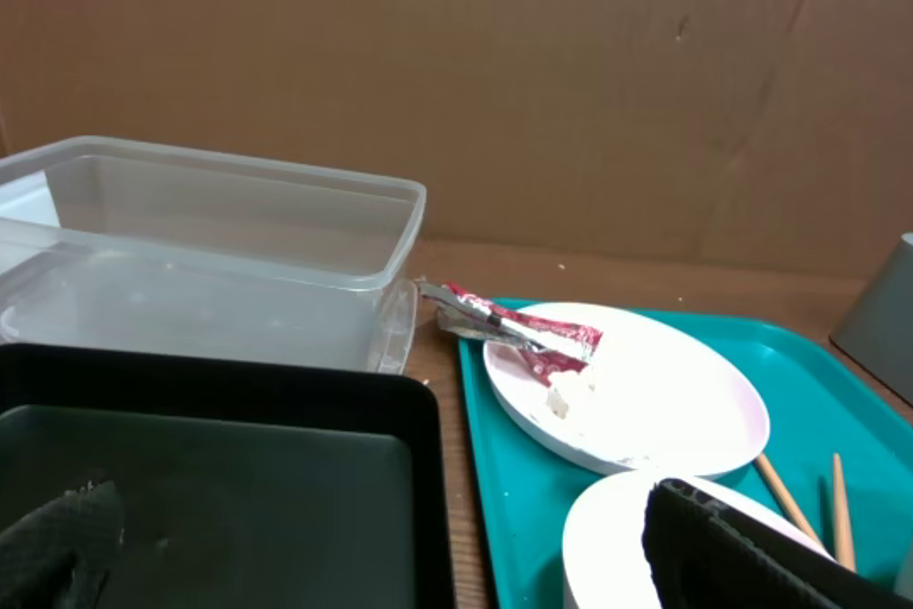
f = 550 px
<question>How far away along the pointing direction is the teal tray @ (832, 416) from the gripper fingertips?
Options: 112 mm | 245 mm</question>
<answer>245 mm</answer>
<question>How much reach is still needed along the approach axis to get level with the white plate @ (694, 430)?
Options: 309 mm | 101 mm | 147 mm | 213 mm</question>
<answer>213 mm</answer>
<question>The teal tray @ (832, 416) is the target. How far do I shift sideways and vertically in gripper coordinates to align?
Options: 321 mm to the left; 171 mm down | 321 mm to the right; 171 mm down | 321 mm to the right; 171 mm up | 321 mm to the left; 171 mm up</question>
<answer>321 mm to the right; 171 mm down</answer>
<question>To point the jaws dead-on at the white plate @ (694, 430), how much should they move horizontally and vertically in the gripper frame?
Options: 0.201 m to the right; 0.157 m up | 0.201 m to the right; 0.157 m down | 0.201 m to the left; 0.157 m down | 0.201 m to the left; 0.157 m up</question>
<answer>0.201 m to the right; 0.157 m down</answer>
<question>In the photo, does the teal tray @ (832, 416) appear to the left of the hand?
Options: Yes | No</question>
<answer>No</answer>
